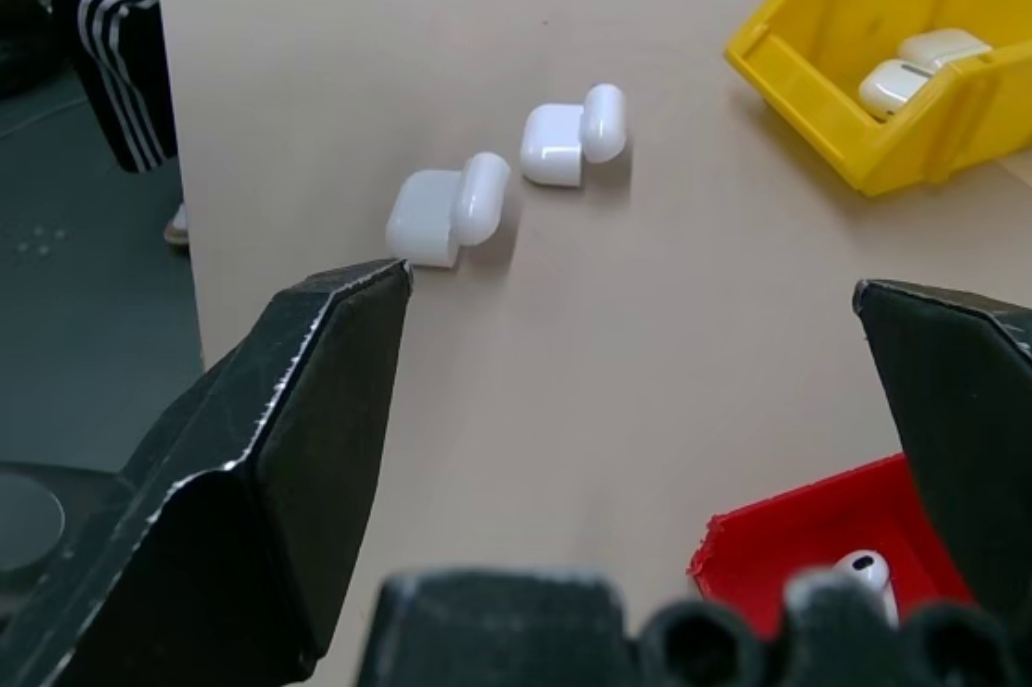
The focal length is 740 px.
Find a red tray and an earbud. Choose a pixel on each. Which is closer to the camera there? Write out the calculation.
Red tray: at (755, 547), depth ≈ 21.6 cm
Earbud: at (562, 134), depth ≈ 33.9 cm
Comparison: 21.6 < 33.9
Closer to the camera: red tray
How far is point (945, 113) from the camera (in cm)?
30.7
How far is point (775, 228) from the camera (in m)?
0.328
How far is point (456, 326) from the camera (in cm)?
29.0
